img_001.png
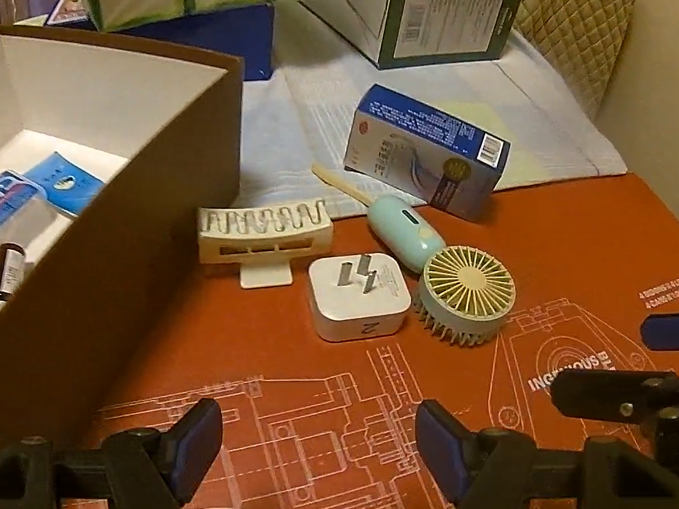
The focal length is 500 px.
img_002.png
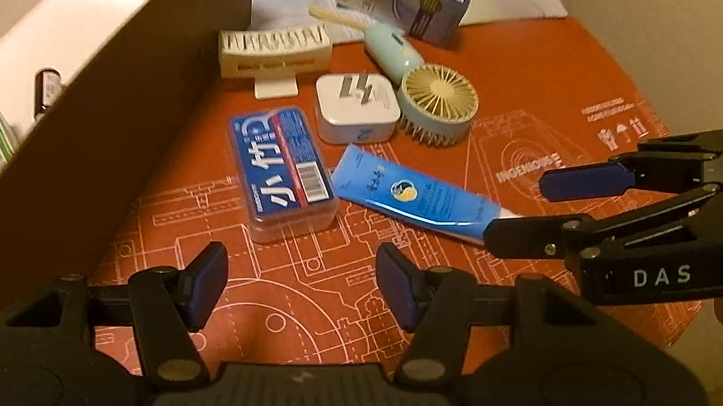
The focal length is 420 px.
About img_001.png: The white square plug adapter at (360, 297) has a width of 6 centimetres.
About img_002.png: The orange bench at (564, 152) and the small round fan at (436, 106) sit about 15 centimetres from each other.
